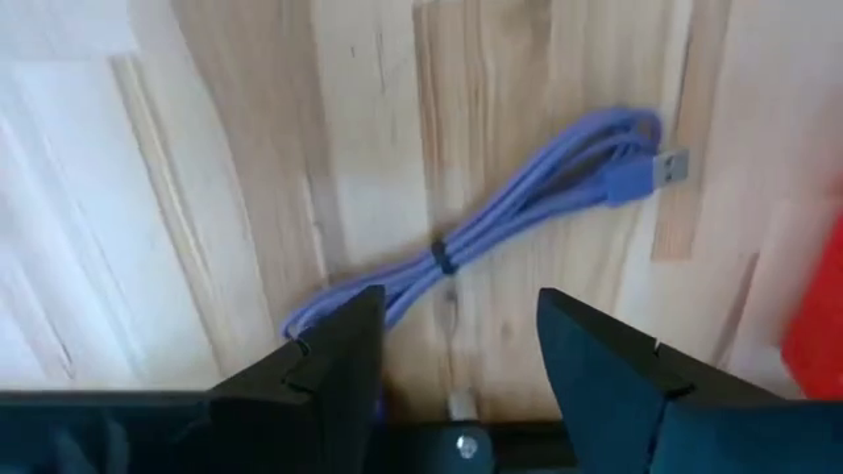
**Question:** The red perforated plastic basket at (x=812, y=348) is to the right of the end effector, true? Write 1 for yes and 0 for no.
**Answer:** 1

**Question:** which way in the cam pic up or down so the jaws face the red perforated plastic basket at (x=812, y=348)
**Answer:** down

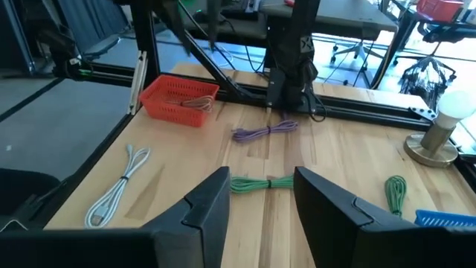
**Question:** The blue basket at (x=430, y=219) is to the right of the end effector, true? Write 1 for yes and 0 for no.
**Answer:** 1

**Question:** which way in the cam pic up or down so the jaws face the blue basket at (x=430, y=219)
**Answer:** down

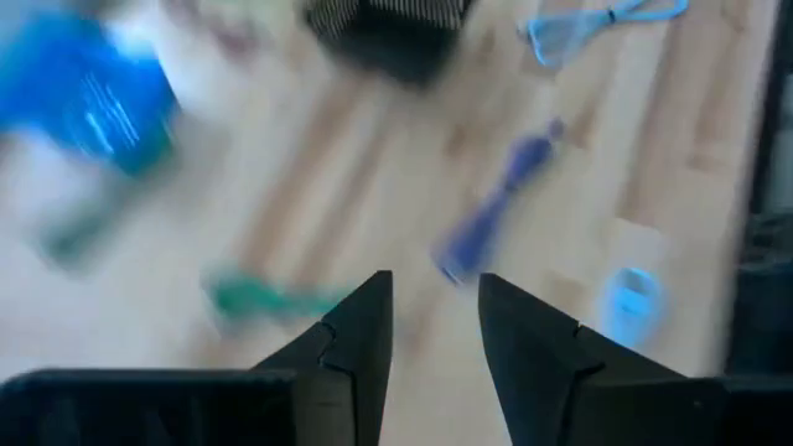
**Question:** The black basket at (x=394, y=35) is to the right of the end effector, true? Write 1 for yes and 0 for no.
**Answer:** 0

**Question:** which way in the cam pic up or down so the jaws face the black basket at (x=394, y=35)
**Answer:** up

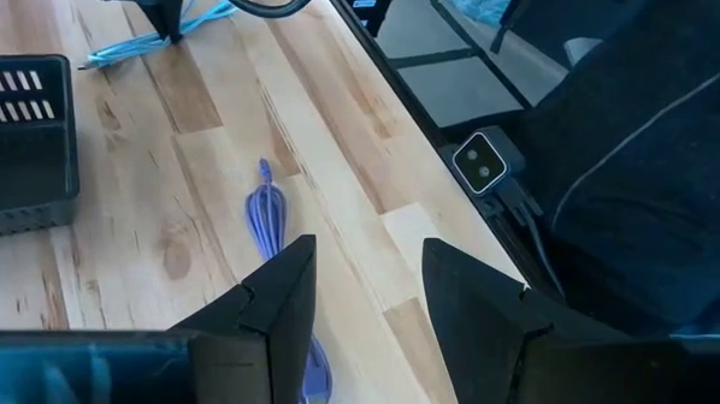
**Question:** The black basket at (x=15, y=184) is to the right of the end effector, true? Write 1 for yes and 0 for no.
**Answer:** 0

